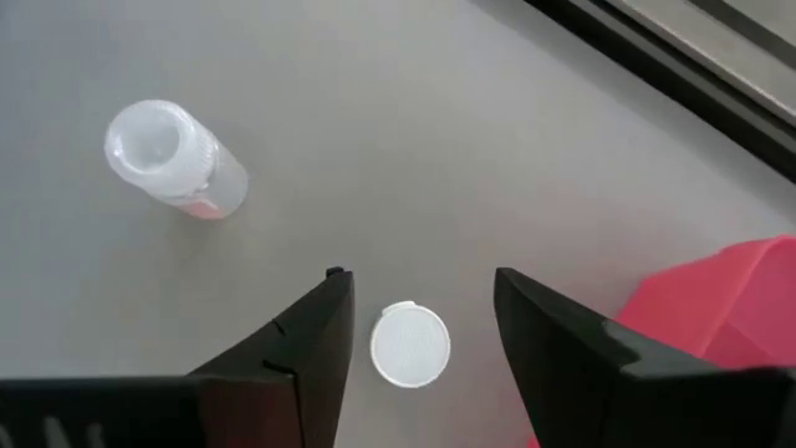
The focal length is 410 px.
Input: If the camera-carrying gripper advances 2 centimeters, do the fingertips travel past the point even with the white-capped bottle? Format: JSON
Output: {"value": false}
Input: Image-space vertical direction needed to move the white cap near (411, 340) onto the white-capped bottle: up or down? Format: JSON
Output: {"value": "up"}
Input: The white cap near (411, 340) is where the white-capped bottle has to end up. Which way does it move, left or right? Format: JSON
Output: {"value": "right"}
